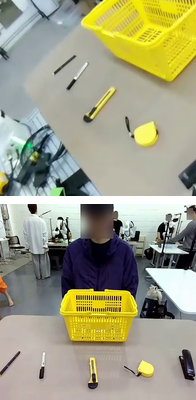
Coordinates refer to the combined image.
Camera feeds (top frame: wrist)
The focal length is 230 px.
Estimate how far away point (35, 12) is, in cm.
374.9
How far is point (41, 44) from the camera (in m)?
3.184
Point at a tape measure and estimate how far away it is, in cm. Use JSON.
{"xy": [144, 134], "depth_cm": 58.7}
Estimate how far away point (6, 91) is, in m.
2.940
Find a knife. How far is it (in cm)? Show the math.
Position in the image: (99, 105)
Endpoints: (85, 121), (115, 89)
Span in the image = sqrt((115 - 85)**2 + (121 - 89)**2) = 44 px
True span ~ 14.5 cm
Distance from the camera = focal length * true span / span in the image = 230 * 14.5 / 44 = 75.8 cm
